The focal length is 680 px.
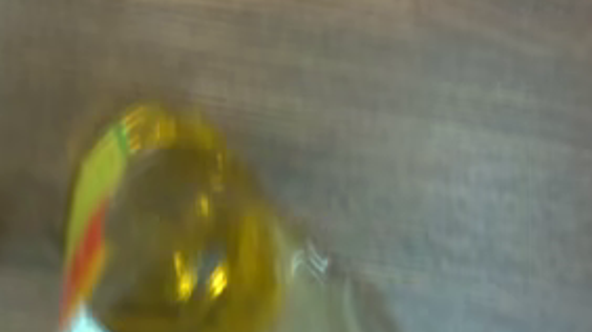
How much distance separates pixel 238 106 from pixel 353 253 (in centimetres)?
5.8

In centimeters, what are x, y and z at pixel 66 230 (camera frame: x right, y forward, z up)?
(-6.6, 18.9, -1.9)

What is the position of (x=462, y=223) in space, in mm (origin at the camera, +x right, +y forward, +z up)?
(49, 222, -17)

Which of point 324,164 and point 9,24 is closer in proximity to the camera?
point 9,24

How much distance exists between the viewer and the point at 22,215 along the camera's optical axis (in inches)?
7.26

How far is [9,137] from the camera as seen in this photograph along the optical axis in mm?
179

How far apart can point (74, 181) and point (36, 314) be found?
4.2cm

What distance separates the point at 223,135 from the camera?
7.71 inches

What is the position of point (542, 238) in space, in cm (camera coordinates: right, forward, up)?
(7.3, 23.1, -2.2)

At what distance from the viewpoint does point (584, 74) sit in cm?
22.2

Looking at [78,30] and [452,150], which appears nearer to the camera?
[78,30]

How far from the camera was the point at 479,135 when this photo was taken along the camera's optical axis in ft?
0.714

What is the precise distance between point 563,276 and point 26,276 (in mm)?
166

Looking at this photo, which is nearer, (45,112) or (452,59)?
(45,112)

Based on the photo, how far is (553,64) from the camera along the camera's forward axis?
0.219 meters

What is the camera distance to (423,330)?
227mm

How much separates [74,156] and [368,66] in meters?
0.088

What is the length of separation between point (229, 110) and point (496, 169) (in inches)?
3.29

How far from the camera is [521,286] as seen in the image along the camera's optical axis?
0.233 m

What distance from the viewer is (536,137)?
0.731 feet

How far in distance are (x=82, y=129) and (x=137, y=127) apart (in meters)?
0.015
